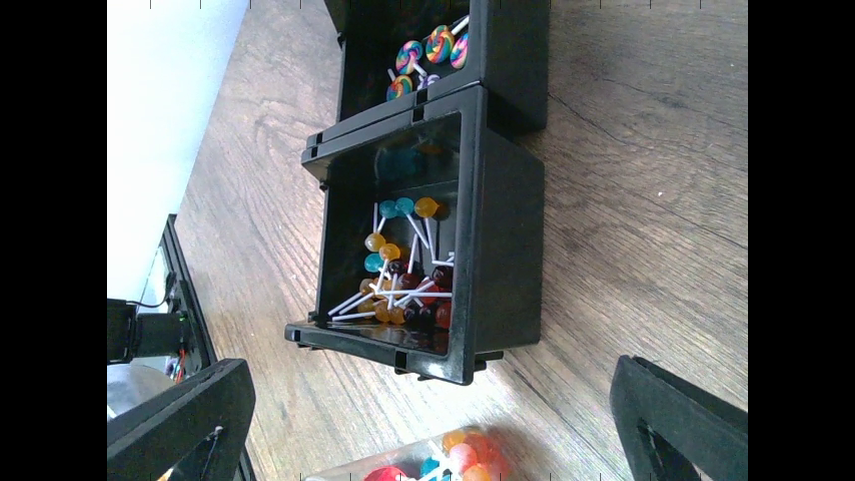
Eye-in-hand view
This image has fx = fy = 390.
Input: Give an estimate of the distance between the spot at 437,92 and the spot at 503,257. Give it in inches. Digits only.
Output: 3.2
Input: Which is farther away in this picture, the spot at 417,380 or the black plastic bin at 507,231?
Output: spot at 417,380
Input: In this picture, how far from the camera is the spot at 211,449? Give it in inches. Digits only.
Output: 3.2
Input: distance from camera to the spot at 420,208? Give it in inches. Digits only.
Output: 10.4
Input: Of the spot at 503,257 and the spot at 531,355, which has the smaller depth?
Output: spot at 503,257
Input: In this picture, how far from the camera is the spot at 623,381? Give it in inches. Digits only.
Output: 3.5
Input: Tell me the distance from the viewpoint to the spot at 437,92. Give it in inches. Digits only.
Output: 7.0
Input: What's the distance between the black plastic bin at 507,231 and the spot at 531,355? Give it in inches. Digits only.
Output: 3.0
